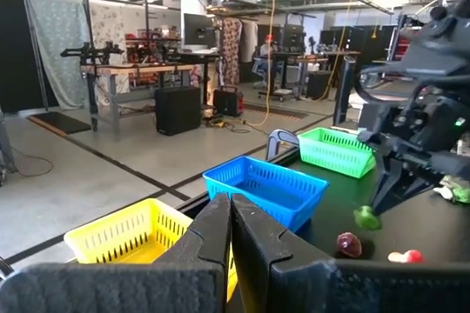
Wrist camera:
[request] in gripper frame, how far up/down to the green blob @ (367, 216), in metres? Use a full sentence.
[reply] In the tool frame, the vertical correction needed to align with the green blob @ (367, 216) is 0.14m down.
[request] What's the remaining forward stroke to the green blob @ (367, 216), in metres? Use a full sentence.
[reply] Along the tool axis, the green blob @ (367, 216) sits beyond the tool tip by 0.22m.
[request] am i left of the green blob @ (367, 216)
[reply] Yes
